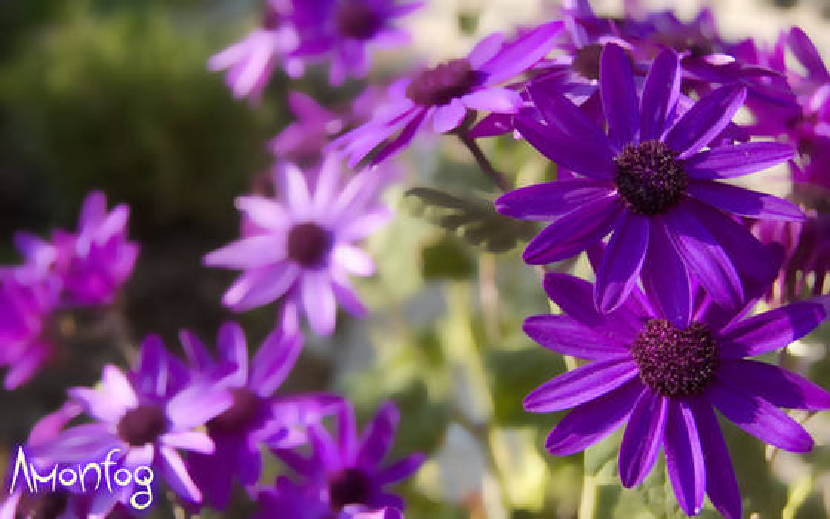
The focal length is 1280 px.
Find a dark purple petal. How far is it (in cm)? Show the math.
Location: (552, 197)
Opposite edges: (495, 208), (611, 189)
Span in pixels = sqrt((611 - 495)**2 + (208 - 189)**2) = 118 px
Real span ~ 1.7 cm
Distance from the camera = focal length * real span / span in pixels = 1280 * 1.7 / 118 = 18.4 cm
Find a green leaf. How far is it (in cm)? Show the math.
Location: (472, 220)
Opposite edges: (406, 194), (528, 239)
Span in pixels = sqrt((528 - 406)**2 + (239 - 194)**2) = 130 px
Real span ~ 2.3 cm
Distance from the camera = focal length * real span / span in pixels = 1280 * 2.3 / 130 = 22.6 cm
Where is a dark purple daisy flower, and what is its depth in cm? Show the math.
Location: (649, 189)
Opposite edges: (519, 114), (777, 266)
Span in pixels = sqrt((777 - 519)**2 + (266 - 114)**2) = 299 px
Real span ~ 4.5 cm
Distance from the camera = focal length * real span / span in pixels = 1280 * 4.5 / 299 = 19.3 cm
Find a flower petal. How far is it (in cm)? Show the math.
Location: (737, 160)
Opposite edges: (684, 168), (795, 150)
Span in pixels = sqrt((795 - 684)**2 + (168 - 150)**2) = 112 px
Real span ~ 1.7 cm
Distance from the camera = focal length * real span / span in pixels = 1280 * 1.7 / 112 = 19.4 cm
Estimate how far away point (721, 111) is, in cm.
19.3
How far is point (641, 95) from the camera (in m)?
0.199
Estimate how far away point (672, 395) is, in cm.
19.5
